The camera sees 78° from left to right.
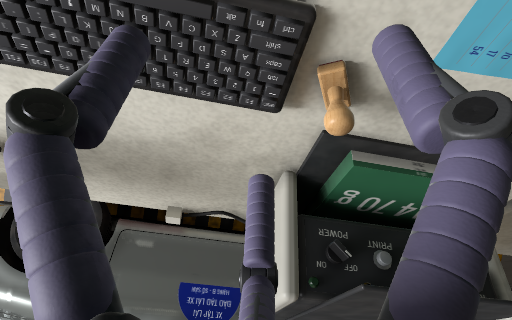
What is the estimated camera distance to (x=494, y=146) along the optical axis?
0.209 ft

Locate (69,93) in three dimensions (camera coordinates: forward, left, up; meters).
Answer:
(0.080, 0.047, 0.017)

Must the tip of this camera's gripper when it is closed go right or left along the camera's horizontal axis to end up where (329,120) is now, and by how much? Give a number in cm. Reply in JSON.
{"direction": "right", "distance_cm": 7.3}

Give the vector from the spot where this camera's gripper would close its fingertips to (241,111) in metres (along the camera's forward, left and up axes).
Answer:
(0.291, 0.021, 0.043)

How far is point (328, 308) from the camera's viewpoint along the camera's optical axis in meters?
0.442

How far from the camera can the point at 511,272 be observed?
3380mm

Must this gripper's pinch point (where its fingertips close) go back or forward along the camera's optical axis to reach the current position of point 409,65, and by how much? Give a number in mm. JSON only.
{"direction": "back", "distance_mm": 40}

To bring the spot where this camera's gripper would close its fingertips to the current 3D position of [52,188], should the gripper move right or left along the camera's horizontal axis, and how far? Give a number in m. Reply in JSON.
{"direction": "left", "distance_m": 0.043}

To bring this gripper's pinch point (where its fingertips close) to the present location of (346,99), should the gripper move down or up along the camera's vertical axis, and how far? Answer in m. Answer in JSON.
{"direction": "up", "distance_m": 0.049}

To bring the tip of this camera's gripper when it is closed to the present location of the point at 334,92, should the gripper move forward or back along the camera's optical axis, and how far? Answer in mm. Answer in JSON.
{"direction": "forward", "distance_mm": 220}

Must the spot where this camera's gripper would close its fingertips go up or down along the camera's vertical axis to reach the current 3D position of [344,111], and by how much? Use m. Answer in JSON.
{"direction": "up", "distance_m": 0.028}

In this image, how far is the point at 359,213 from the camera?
0.575 metres

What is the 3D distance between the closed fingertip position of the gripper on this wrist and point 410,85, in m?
0.059

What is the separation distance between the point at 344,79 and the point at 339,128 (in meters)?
0.060

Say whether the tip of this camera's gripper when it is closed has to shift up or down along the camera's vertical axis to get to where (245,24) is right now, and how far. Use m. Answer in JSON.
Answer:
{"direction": "up", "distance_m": 0.106}

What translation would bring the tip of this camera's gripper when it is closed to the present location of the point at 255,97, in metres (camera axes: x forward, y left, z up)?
(0.235, 0.002, 0.050)

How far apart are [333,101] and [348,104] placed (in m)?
0.042

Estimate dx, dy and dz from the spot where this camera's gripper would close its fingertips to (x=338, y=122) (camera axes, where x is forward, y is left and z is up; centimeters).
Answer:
(19.2, -8.2, 1.6)

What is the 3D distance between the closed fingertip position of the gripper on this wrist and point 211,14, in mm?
197

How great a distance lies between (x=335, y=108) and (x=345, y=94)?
4.7 cm
